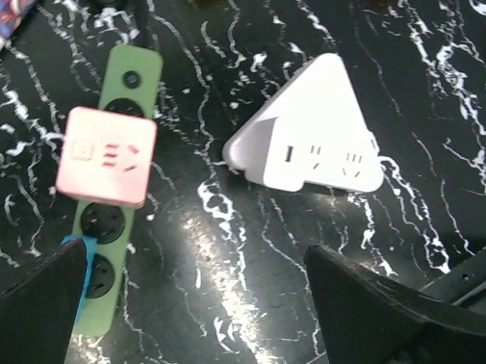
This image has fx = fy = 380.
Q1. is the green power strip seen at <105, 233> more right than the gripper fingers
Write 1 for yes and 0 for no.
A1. 0

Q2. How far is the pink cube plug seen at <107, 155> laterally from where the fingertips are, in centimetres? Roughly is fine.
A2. From here, 6 centimetres to the left.

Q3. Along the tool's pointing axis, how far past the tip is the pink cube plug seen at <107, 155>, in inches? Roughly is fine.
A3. That'd be 4 inches.

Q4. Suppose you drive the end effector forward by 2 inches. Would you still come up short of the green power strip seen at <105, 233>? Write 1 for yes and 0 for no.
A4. 1

